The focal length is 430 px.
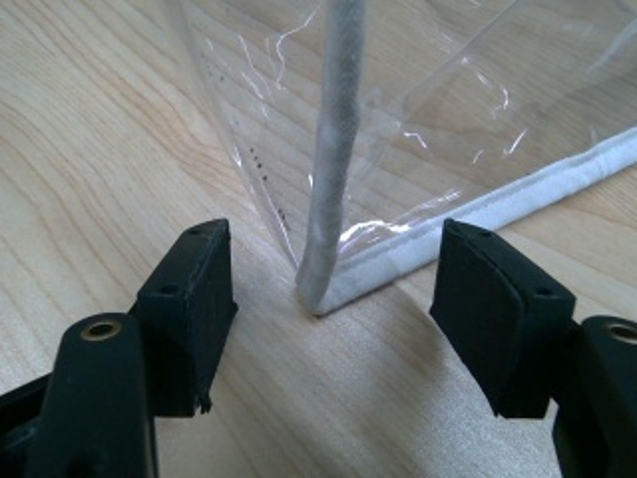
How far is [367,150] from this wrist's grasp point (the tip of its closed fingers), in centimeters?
4.6

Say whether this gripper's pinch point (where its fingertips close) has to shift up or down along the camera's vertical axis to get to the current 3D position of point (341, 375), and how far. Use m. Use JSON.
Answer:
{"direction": "down", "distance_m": 0.026}

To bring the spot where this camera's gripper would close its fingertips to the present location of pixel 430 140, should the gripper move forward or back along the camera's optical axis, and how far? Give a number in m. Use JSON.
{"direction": "forward", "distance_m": 0.032}

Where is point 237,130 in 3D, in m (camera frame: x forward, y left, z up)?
(0.137, 0.026, 0.035)

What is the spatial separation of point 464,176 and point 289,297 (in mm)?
70

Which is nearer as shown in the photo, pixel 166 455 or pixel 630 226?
pixel 166 455

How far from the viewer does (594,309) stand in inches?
4.72

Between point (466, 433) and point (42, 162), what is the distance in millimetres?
134

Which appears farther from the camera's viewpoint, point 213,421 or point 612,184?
point 612,184

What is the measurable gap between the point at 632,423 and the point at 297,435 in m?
0.063

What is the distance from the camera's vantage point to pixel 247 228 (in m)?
0.119

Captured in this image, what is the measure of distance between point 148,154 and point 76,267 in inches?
1.58

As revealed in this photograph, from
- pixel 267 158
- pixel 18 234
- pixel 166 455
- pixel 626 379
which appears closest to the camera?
pixel 626 379

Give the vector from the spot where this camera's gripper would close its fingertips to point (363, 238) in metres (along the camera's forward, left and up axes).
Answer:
(0.010, -0.009, 0.007)

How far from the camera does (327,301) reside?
0.108 metres

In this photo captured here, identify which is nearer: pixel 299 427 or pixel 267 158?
pixel 299 427

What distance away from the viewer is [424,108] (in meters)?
0.153

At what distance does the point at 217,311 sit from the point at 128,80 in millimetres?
101

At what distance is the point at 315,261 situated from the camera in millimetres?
98

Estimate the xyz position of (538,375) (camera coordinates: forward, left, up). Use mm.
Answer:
(73, -36, -23)

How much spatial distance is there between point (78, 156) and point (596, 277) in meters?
0.154

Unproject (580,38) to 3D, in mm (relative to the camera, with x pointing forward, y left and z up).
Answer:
(186, -110, 85)

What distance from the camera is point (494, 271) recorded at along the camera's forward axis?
0.251ft

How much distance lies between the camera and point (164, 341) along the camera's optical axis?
0.066 meters

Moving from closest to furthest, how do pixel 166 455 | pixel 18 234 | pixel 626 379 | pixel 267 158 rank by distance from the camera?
1. pixel 626 379
2. pixel 166 455
3. pixel 18 234
4. pixel 267 158

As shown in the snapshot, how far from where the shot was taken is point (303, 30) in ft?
0.549

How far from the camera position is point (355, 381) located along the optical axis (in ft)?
0.334
